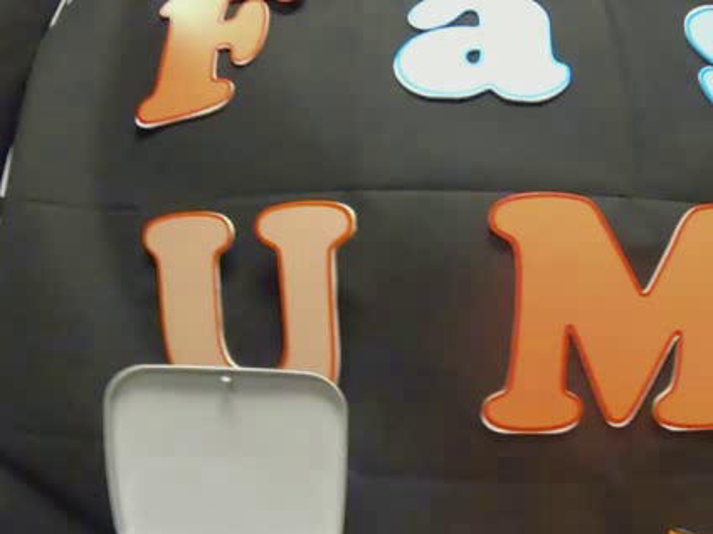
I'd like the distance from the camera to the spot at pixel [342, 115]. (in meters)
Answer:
0.764m.
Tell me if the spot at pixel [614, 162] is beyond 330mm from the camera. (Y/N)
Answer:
Y.
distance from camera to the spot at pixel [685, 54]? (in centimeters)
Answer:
66.3cm.
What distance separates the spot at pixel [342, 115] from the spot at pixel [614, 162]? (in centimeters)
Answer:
39.0cm.
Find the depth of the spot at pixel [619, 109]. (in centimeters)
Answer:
66.3cm.
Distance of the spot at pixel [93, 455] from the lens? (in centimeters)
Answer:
70.8cm.
